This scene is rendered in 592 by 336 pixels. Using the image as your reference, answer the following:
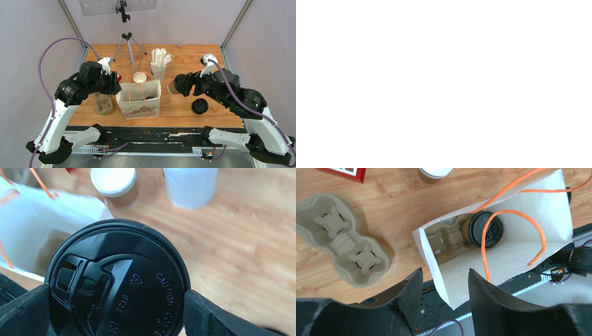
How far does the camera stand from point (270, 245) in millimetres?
518

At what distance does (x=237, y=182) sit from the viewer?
569 millimetres

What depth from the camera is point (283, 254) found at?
509mm

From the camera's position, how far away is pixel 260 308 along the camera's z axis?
48.6 centimetres

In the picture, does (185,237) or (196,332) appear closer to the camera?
(196,332)

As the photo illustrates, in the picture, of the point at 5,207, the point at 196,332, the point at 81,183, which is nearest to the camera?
the point at 196,332

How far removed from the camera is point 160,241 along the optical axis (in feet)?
0.470

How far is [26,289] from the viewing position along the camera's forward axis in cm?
57.6

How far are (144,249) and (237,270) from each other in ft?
1.352

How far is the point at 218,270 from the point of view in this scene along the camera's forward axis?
0.518 metres

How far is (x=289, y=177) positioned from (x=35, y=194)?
498 mm

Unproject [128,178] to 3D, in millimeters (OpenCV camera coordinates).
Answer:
(-38, -139, 493)

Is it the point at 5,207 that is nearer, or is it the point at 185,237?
the point at 5,207

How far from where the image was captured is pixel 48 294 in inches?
5.39

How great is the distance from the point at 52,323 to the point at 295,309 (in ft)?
1.533

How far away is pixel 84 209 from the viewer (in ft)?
1.039

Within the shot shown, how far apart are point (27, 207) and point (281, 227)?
1.535 ft

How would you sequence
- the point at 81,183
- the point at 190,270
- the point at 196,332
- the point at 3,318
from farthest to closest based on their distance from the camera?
the point at 81,183, the point at 190,270, the point at 196,332, the point at 3,318

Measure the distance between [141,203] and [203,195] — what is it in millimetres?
141

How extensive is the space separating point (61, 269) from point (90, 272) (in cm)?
1.6

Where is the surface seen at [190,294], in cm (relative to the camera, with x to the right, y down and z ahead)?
(2.1, 2.1, 12.8)

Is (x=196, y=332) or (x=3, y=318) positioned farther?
(x=196, y=332)

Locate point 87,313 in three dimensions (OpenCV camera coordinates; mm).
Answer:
(-34, 34, 140)
